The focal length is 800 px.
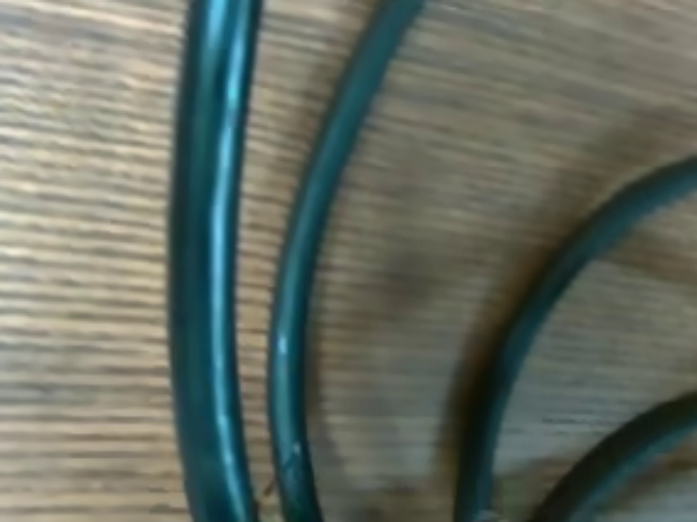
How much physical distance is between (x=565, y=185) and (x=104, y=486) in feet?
0.287

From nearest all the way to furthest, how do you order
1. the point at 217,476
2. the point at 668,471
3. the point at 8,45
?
1. the point at 217,476
2. the point at 8,45
3. the point at 668,471

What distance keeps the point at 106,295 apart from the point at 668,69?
0.102m

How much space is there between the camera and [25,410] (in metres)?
0.110

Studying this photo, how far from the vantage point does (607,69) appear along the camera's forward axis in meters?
0.134

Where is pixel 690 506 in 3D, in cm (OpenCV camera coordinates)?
(6.8, 4.9, 15.3)

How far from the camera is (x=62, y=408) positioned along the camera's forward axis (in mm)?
111

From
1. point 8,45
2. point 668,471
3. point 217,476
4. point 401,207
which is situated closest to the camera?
point 217,476

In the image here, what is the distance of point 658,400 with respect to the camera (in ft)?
0.486

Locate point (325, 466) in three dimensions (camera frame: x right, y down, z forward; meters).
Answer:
(-0.004, 0.033, 0.126)

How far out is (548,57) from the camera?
13.0 cm

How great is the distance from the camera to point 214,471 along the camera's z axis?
8.0cm

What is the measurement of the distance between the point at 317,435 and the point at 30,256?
0.050 m

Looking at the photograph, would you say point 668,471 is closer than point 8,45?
No

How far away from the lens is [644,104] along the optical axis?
0.138m

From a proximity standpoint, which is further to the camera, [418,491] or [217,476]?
[418,491]

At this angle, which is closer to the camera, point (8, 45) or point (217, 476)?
point (217, 476)

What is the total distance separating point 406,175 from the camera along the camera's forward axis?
0.124 m

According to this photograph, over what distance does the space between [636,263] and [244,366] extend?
73 millimetres

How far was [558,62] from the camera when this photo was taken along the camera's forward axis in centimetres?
13.1

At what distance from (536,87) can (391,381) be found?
0.054m

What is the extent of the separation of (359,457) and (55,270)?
0.179ft

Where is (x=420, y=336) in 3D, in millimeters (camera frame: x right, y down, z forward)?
(12, 12, 129)
